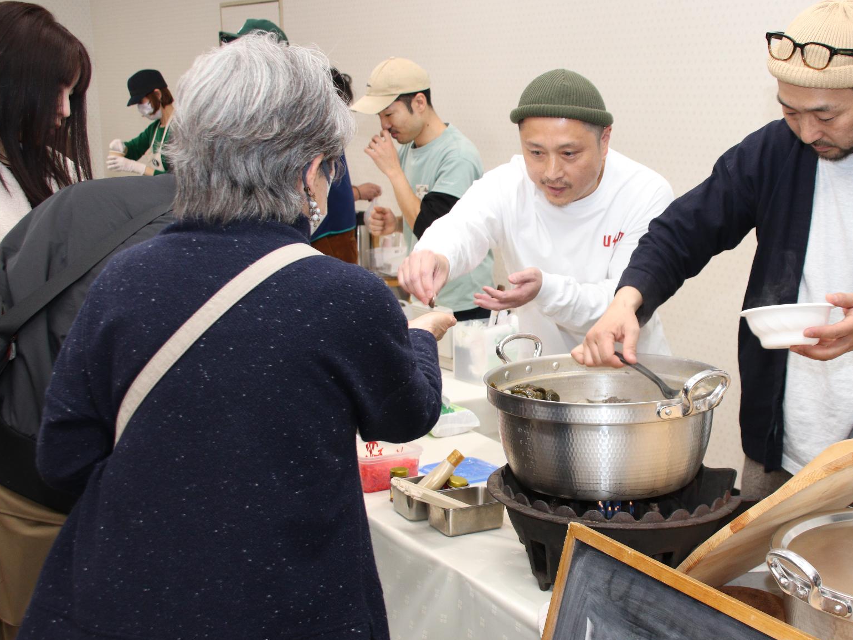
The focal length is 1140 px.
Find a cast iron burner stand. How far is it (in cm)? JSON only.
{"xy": [620, 518], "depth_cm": 186.8}
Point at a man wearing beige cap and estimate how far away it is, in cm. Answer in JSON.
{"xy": [843, 251], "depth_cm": 234.0}
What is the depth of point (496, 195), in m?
3.24
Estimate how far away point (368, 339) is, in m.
1.76
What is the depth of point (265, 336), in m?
1.70
